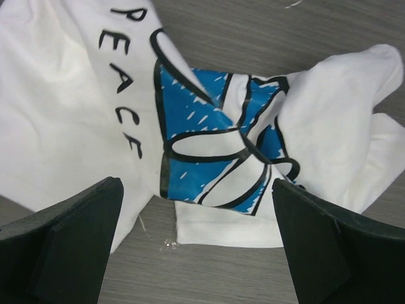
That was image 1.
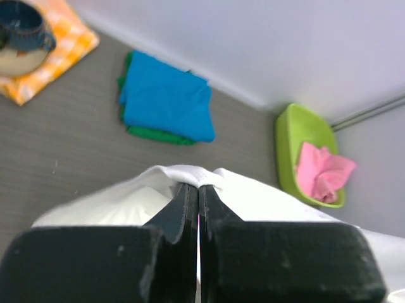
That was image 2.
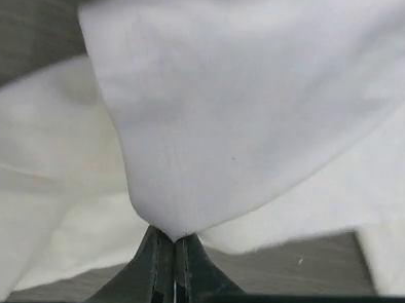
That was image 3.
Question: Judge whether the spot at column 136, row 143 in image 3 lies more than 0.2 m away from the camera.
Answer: no

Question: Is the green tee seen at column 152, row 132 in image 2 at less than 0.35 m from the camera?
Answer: no

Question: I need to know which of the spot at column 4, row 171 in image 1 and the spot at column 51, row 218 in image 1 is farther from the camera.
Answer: the spot at column 4, row 171 in image 1

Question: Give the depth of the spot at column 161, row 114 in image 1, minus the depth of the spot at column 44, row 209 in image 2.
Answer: -0.226 m

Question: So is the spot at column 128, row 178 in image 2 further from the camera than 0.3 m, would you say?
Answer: yes

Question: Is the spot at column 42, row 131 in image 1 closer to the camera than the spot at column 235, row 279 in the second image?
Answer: no

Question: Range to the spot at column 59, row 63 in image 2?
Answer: 0.519 m

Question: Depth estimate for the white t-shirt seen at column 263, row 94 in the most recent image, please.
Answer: 0.197 m

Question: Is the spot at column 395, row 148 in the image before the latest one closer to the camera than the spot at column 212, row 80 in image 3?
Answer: no

